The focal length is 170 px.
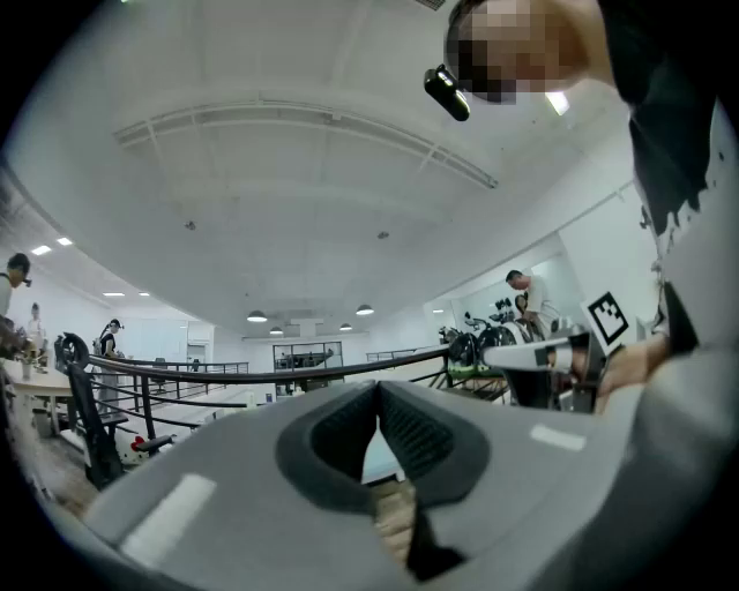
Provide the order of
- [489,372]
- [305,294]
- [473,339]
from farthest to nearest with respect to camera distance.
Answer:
1. [305,294]
2. [473,339]
3. [489,372]

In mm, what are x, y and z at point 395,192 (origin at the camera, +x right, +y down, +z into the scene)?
(384, -1852, 2841)

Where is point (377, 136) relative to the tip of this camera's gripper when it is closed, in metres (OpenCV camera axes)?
(0.030, -2.053, 1.633)

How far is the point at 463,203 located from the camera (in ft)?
10.458

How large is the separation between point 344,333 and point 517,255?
20.807ft

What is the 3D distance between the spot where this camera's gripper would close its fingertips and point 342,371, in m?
1.374

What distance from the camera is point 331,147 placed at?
1925 millimetres

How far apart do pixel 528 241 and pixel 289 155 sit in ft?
12.742

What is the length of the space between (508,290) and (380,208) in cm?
404.0

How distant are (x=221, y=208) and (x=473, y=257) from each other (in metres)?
4.973

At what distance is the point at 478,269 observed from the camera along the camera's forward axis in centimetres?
321.8

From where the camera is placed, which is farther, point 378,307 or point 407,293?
point 378,307

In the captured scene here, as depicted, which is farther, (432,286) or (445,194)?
(432,286)

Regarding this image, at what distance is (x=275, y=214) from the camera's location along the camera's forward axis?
9.410 feet

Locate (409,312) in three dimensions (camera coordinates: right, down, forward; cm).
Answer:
(119.2, 57.0, 578.7)

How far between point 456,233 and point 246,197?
4.177 m

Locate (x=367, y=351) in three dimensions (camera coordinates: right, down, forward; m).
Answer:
(-0.248, 2.247, 6.765)

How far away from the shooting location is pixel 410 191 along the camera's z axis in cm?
283.1

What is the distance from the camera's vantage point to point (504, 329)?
4.325 ft

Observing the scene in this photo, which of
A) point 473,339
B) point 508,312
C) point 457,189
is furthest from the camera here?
point 508,312

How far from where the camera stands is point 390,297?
6.190m

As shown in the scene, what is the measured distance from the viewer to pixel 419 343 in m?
5.344

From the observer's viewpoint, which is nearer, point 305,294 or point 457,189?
point 457,189

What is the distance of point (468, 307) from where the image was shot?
540.5 cm

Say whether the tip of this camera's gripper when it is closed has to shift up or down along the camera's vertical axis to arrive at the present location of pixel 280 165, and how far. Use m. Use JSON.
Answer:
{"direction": "up", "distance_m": 1.967}

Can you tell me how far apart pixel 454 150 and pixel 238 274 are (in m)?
5.708

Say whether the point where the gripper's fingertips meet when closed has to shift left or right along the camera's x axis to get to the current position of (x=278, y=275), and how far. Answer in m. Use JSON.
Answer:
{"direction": "left", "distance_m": 2.851}
